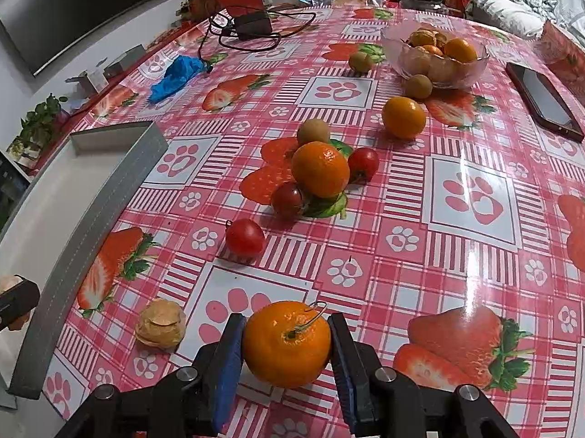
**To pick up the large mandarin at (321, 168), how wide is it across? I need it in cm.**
It measures about 4 centimetres.

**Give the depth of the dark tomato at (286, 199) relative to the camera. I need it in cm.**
Close to 17 centimetres.

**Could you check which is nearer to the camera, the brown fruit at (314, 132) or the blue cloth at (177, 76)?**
Going with the brown fruit.

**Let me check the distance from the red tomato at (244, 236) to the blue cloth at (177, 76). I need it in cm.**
I get 36 centimetres.

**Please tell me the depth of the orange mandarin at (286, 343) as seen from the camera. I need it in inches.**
It's about 4 inches away.

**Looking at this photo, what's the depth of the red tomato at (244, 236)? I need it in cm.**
Roughly 16 centimetres from the viewpoint.

